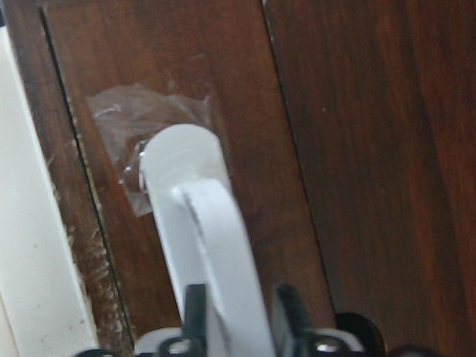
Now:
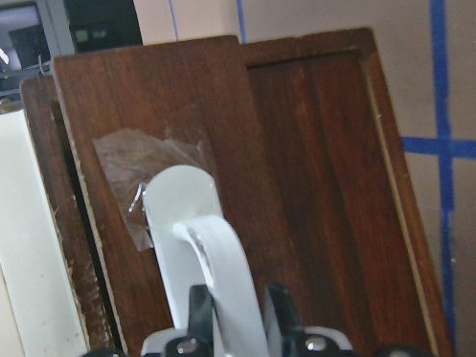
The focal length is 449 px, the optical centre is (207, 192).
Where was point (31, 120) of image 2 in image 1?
[15, 39]
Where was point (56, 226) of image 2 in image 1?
[52, 181]
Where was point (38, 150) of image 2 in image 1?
[26, 78]
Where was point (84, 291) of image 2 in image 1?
[90, 267]
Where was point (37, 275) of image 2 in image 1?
[30, 245]
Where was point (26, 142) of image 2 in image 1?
[10, 67]
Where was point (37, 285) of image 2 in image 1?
[30, 258]
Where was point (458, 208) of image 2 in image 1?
out of view
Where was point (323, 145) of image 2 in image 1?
[411, 74]
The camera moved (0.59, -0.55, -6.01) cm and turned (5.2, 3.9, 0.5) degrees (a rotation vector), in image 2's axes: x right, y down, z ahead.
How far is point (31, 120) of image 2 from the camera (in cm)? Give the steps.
Same point in image 1: (15, 39)
Lens distortion: small
Corrected for the turn = (15, 39) rotated by (-5.2, -3.9, -0.5) degrees = (-18, 81)
Shift in x = -18 − 31 = -49 px
Pixels from centre = -18 − 207 = -225 px
Depth = (focal length × move right − pixels from centre × move ahead) ÷ shift = (449 × 0.59 − (-225) × (-6.01)) ÷ (-49) = (264.91 − 1352.25) ÷ (-49) = -1087.34 ÷ (-49) = 22.2 cm
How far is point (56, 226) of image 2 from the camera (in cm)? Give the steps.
Same point in image 1: (52, 181)
Lens distortion: small
Corrected for the turn = (52, 181) rotated by (-5.2, -3.9, -0.5) degrees = (17, 224)
Shift in x = 17 − 56 = -39 px
Pixels from centre = 17 − 207 = -190 px
Depth = (focal length × move right − pixels from centre × move ahead) ÷ shift = (449 × 0.59 − (-190) × (-6.01)) ÷ (-39) = (264.91 − 1141.9) ÷ (-39) = -876.99 ÷ (-39) = 22.5 cm
